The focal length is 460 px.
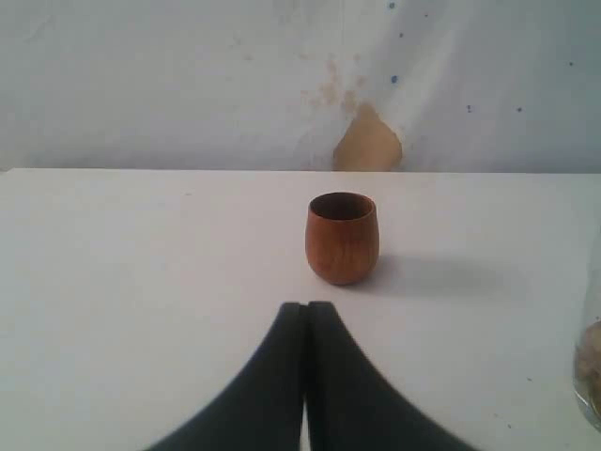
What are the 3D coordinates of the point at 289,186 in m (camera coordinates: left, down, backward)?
(0.014, -0.028, -0.698)

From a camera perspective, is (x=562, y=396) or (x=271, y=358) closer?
(x=271, y=358)

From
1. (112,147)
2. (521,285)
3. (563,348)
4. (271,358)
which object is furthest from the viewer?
(112,147)

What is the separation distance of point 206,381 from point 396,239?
278 mm

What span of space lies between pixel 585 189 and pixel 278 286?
0.470 meters

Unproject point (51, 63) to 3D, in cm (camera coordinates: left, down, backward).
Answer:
(39.0, -22.3, -73.6)

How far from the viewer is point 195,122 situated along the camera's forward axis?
2.479ft

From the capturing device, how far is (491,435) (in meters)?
0.305

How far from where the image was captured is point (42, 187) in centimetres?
71.9

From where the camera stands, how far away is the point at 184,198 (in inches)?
26.14

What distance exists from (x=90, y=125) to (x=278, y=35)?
13.87 inches

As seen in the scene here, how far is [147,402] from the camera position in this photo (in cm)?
33.8

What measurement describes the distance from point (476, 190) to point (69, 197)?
0.586 m

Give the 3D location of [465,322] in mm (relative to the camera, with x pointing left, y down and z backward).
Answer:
(-145, 102, -405)

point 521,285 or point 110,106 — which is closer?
point 521,285

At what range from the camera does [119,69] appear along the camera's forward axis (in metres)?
0.728

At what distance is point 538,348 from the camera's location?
37.5 centimetres

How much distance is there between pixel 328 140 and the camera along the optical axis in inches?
29.37

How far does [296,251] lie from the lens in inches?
20.57

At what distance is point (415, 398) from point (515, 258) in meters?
0.231

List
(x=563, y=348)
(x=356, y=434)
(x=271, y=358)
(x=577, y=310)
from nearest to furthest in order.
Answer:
1. (x=356, y=434)
2. (x=271, y=358)
3. (x=563, y=348)
4. (x=577, y=310)

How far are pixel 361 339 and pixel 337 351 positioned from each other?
12.45 inches

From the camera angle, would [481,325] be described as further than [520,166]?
No
